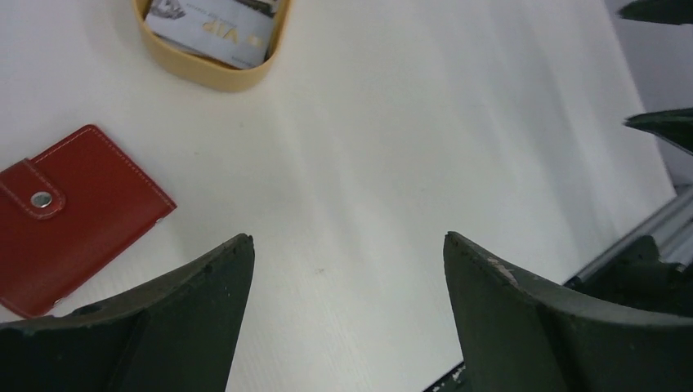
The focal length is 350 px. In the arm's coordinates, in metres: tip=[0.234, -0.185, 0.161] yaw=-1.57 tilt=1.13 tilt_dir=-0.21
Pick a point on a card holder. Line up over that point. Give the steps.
Card holder: at (82, 202)
Going straight down, the gripper lands at: (273, 254)
Error right in the picture ~ -0.126 m
Error up in the picture ~ 0.031 m
Picture right, in the arm's axes = (cos(yaw), sin(yaw)) = (cos(-1.57), sin(-1.57)) = (0.001, -1.000)
Picture up, in the arm's axes = (-sin(yaw), cos(yaw)) = (1.000, 0.001)
Move = error right * picture right + error up * picture up = -0.126 * (0.001, -1.000) + 0.031 * (1.000, 0.001) = (0.031, 0.126) m
Goal = tip + move = (0.234, -0.185) + (0.031, 0.126) = (0.265, -0.059) m
Distance to move = sqrt(0.031**2 + 0.126**2) = 0.130 m
Lined up before moving (within 0.02 m)? 0.130 >= 0.02, so no
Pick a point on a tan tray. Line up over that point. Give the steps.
Tan tray: at (205, 71)
Going straight down, the gripper lands at: (273, 254)
Error right in the picture ~ -0.061 m
Error up in the picture ~ 0.131 m
Picture right, in the arm's axes = (cos(yaw), sin(yaw)) = (cos(-1.57), sin(-1.57)) = (0.001, -1.000)
Picture up, in the arm's axes = (-sin(yaw), cos(yaw)) = (1.000, 0.001)
Move = error right * picture right + error up * picture up = -0.061 * (0.001, -1.000) + 0.131 * (1.000, 0.001) = (0.131, 0.061) m
Goal = tip + move = (0.234, -0.185) + (0.131, 0.061) = (0.365, -0.124) m
Distance to move = sqrt(0.131**2 + 0.061**2) = 0.145 m
Lined up before moving (within 0.02 m)? 0.145 >= 0.02, so no
